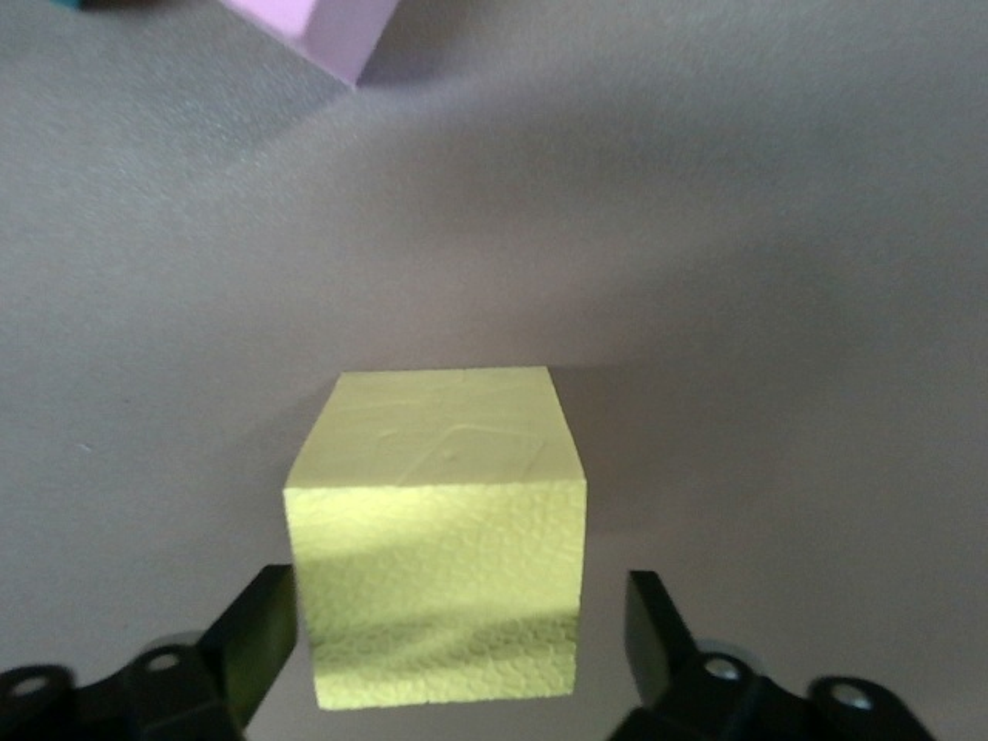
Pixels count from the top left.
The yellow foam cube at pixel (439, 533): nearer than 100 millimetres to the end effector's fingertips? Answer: Yes.
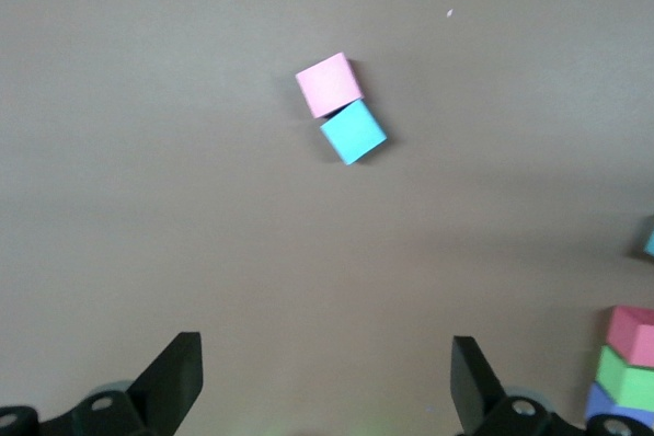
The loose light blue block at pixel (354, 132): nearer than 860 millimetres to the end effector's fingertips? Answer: Yes.
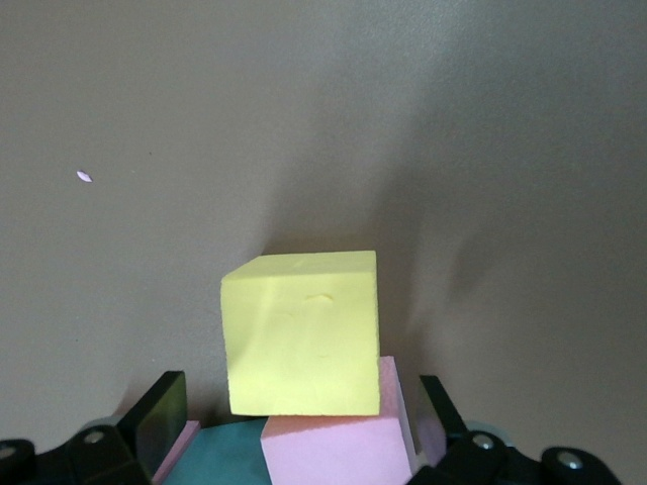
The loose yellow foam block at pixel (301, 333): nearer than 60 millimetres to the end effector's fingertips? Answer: Yes.
